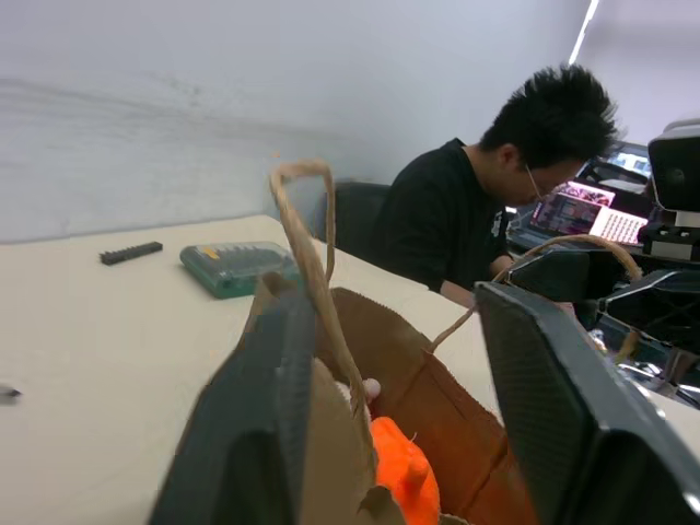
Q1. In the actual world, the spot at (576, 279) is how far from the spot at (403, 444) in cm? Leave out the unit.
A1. 13.3

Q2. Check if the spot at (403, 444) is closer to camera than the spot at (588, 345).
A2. no

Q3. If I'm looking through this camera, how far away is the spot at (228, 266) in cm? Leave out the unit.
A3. 59.9

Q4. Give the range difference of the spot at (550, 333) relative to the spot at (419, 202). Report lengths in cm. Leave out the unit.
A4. -84.8

